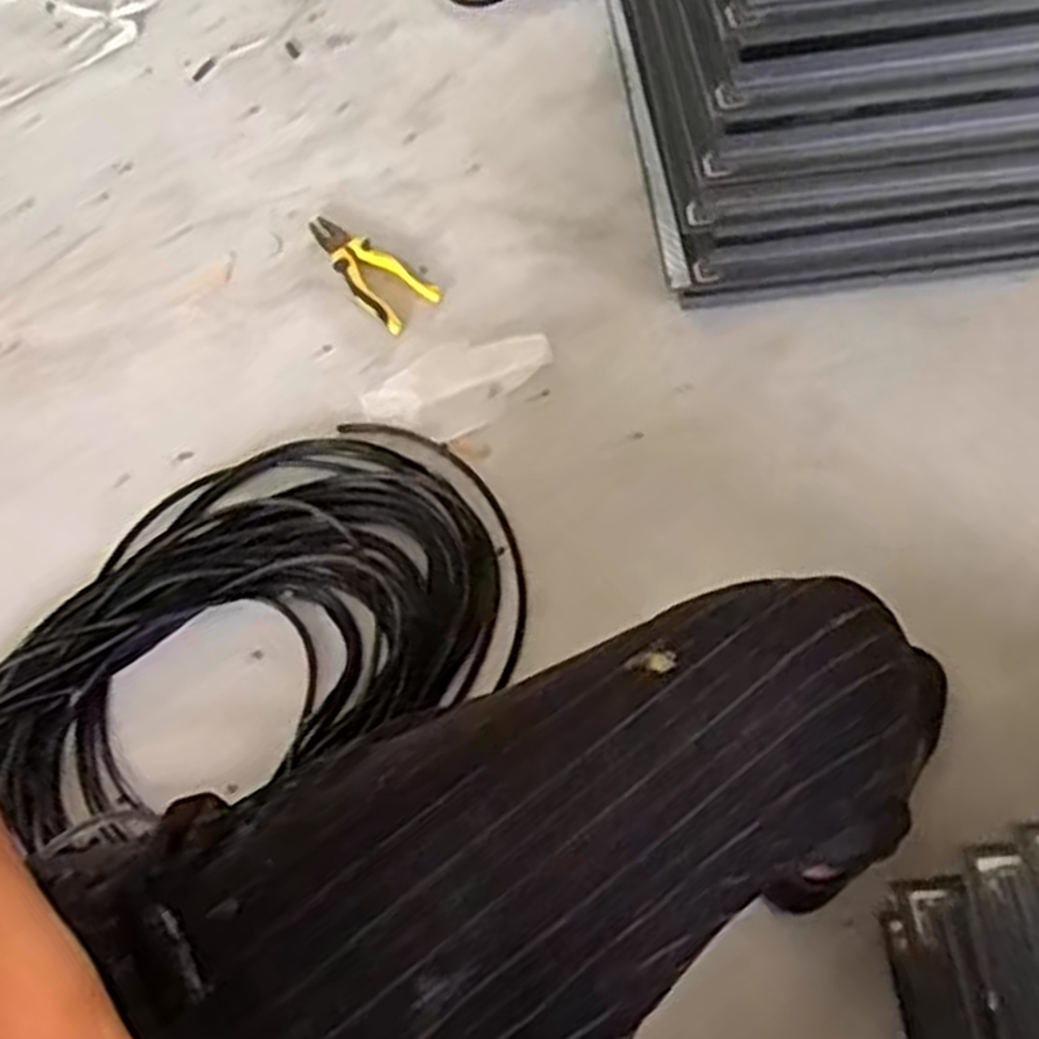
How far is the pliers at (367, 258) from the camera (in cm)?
123.8
